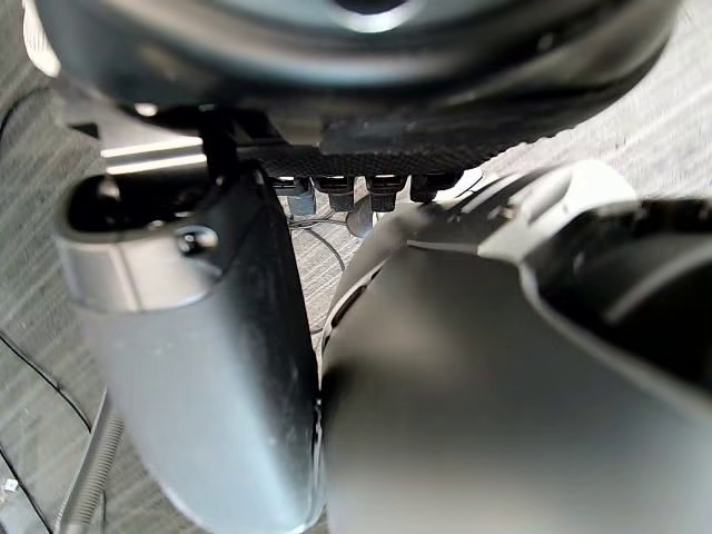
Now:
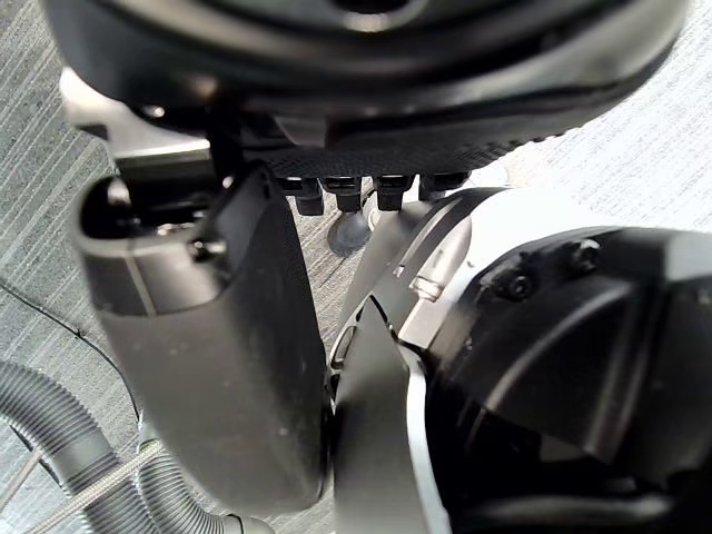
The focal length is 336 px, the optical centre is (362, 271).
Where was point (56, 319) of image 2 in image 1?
[41, 373]
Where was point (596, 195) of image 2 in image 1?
hidden
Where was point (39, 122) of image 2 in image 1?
[42, 215]
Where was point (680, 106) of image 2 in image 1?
hidden
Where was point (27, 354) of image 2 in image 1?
[17, 396]
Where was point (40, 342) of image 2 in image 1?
[28, 389]
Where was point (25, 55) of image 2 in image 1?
[34, 158]
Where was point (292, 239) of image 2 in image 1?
on the gripper
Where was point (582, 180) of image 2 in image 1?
hidden
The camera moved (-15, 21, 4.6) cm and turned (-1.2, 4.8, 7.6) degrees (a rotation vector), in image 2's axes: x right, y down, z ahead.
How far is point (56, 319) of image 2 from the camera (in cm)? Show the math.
Same point in image 1: (41, 373)
Lens distortion: small
Without the rotation = (41, 373) rotated by (1.2, -4.8, -7.6) degrees = (3, 421)
Shift in y = 421 - 319 = 102 px
Pixels from centre = 421 - 271 = 150 px
Depth = (focal length × move down - pixels from centre × move ahead) / shift = (336 × 21 - 150 × 4.6) / 102 = (7056 - 690) / 102 = 6366 / 102 = 62.4 cm
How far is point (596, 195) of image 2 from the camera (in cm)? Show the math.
Same point in image 1: hidden, so can't triangulate
Depth by eye ≈ 58.7 cm
